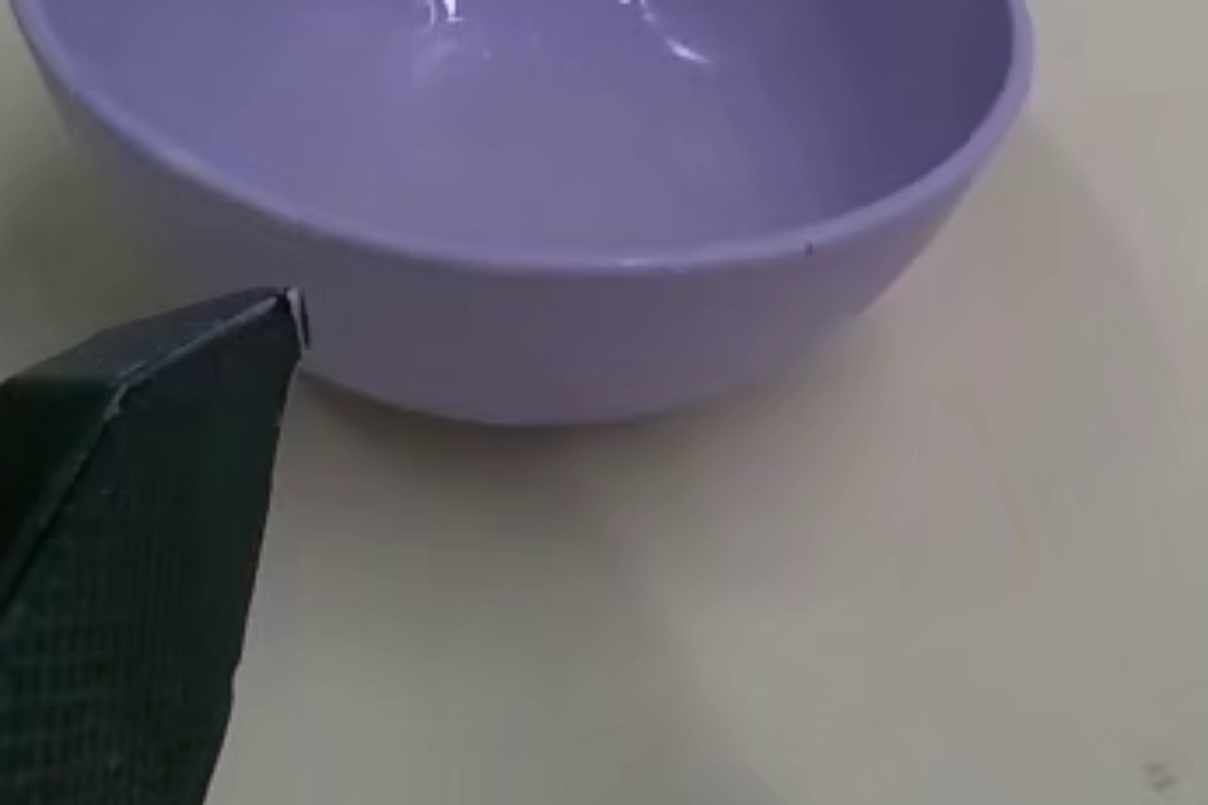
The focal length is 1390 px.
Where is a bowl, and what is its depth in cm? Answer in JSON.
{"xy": [519, 54], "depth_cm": 23.6}
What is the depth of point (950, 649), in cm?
16.9
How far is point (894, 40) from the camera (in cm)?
21.6
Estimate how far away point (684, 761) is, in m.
0.15
